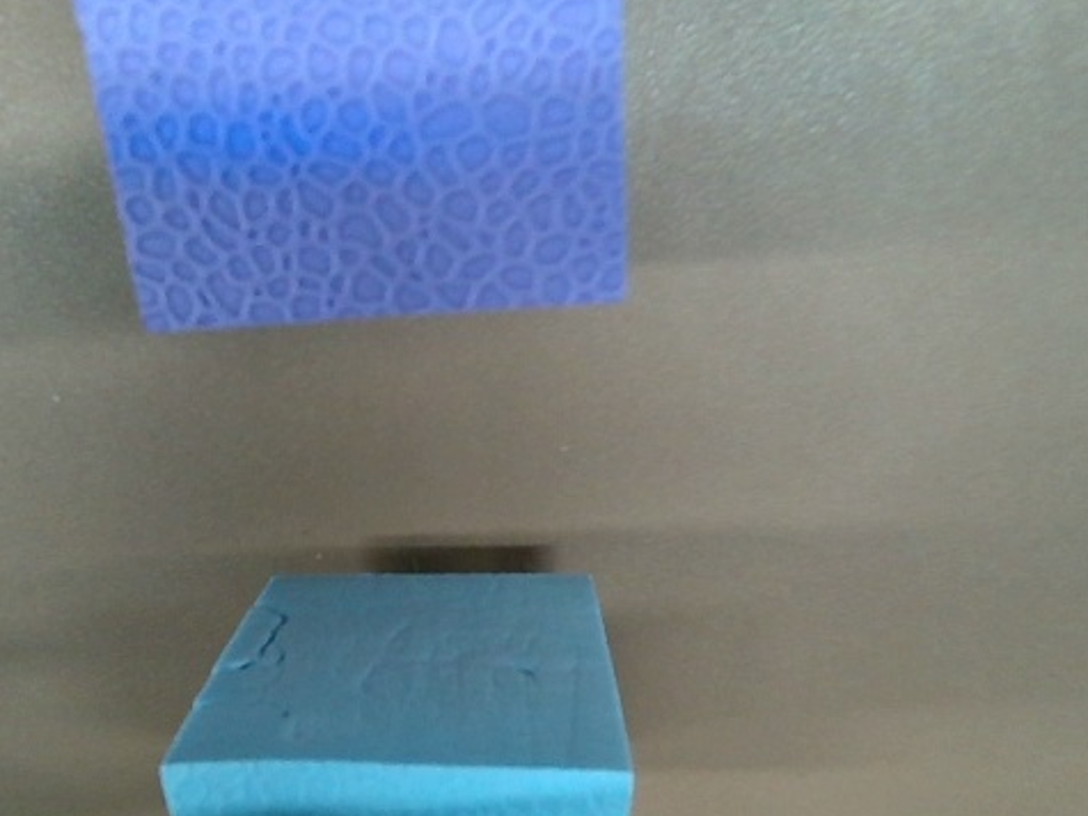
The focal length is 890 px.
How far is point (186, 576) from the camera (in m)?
0.195
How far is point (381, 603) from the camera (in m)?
0.149
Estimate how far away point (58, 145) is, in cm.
16.2
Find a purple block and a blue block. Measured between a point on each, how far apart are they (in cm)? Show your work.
Purple block: at (351, 131), depth ~ 9.9 cm
Blue block: at (404, 807), depth ~ 11.1 cm
Gap in the image plane ~ 8.0 cm
Depth gap = 11.1 - 9.9 = 1.2 cm
Distance = sqrt(gap in the image plane**2 + depth gap**2) = sqrt(8.0**2 + 1.2**2) = 8.1 cm
